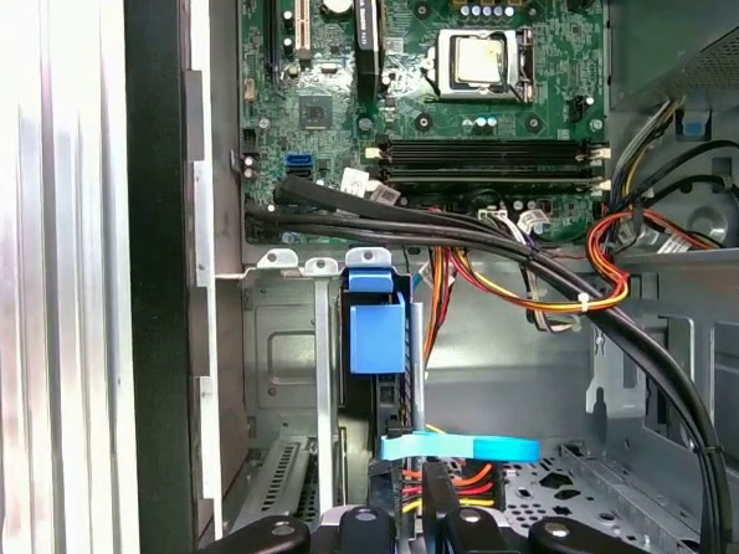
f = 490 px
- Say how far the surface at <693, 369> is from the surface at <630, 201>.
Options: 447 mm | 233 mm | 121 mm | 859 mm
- 121 mm
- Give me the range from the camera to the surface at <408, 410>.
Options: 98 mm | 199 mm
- 199 mm
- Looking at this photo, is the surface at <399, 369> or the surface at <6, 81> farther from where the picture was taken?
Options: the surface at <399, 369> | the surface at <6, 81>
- the surface at <6, 81>
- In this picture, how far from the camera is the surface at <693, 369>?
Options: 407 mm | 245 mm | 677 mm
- 245 mm
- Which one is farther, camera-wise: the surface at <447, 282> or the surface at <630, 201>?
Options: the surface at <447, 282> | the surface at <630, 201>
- the surface at <630, 201>
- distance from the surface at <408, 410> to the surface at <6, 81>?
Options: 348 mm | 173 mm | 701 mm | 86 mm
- 348 mm
